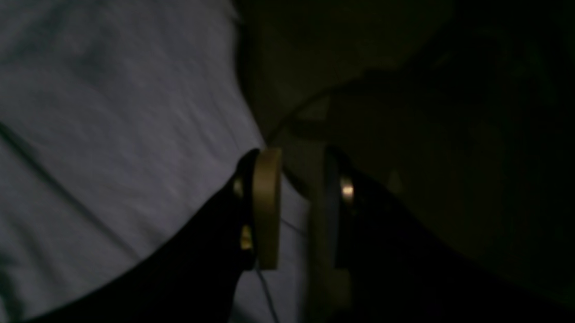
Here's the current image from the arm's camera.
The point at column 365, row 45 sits 15.4 cm from the camera.
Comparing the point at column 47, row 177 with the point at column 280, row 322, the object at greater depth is the point at column 47, row 177.
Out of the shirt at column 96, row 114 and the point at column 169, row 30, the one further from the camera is the shirt at column 96, row 114.
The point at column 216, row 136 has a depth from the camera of 19.1 cm.
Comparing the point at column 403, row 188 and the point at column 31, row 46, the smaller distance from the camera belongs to the point at column 403, row 188.
